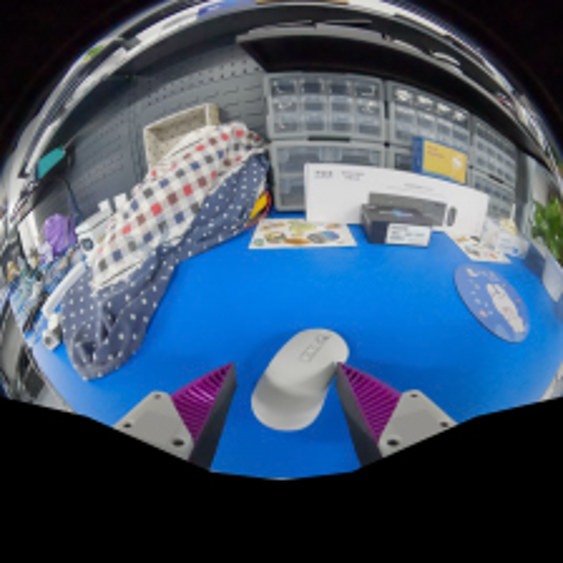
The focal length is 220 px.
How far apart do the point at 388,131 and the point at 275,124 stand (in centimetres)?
27.0

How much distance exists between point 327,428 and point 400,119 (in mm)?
603

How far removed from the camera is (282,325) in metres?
0.263

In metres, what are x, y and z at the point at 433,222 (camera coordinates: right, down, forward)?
(0.379, -0.146, 0.439)

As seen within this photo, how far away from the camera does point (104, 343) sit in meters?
0.195

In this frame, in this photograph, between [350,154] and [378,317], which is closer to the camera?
[378,317]

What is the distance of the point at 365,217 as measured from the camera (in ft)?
1.357

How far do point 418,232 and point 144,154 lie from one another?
0.924m

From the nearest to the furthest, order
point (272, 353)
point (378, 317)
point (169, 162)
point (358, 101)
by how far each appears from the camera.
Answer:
1. point (272, 353)
2. point (378, 317)
3. point (358, 101)
4. point (169, 162)

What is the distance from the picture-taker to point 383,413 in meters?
0.083

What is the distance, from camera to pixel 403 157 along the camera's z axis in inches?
16.27

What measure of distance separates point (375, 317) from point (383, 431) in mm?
207

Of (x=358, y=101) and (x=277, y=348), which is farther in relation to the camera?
(x=358, y=101)

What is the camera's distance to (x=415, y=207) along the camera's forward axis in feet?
1.400

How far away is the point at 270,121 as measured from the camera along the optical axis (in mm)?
413

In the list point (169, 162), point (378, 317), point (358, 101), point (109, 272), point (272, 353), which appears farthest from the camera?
point (169, 162)

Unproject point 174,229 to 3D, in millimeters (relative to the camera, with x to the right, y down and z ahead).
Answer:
(-200, -95, 369)

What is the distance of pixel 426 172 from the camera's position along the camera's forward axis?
0.370 m

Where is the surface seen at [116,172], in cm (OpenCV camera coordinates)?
(-71.5, -47.0, 64.7)

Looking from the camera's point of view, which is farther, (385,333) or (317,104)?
(317,104)

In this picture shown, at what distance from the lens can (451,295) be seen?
0.275 metres

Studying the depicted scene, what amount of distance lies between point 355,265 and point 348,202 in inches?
7.00

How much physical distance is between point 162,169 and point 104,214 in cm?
56.6
